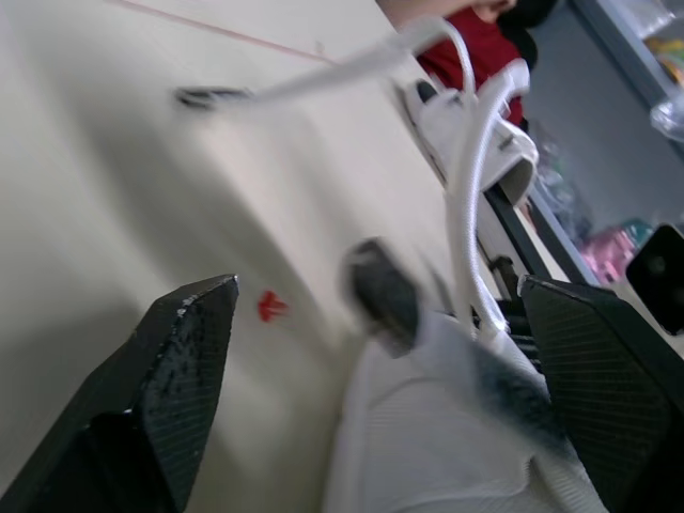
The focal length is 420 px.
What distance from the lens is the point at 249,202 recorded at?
0.561 feet

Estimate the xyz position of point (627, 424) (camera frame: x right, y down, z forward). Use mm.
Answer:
(43, 26, 64)

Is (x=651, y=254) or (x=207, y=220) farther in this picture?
(x=651, y=254)

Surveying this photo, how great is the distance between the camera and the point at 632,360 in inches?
2.48

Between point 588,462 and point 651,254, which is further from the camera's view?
point 651,254

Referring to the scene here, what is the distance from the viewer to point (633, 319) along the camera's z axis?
7.0 centimetres

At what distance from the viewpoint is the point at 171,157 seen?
6.02 inches

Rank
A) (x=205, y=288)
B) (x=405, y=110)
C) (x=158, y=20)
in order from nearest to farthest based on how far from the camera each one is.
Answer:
(x=205, y=288) → (x=158, y=20) → (x=405, y=110)

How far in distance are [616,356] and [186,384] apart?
6.9 centimetres

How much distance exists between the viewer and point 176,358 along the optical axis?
0.216ft

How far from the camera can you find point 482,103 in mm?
105

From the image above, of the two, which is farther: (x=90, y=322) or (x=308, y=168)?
(x=308, y=168)

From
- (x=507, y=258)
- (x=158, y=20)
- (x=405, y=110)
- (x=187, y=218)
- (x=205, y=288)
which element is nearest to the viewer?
(x=205, y=288)

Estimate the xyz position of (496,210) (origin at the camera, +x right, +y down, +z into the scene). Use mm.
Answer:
(142, -44, 393)

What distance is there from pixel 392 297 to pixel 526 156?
0.367m

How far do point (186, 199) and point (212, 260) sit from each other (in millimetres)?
25

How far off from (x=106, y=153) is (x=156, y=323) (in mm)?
91

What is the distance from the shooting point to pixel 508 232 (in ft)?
1.255

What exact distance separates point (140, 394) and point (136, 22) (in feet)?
0.608

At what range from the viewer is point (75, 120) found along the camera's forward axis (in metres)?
0.132

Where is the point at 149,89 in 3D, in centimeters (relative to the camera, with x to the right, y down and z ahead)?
(-7.7, -6.6, 16.4)

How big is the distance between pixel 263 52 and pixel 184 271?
0.186m

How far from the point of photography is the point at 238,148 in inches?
7.32
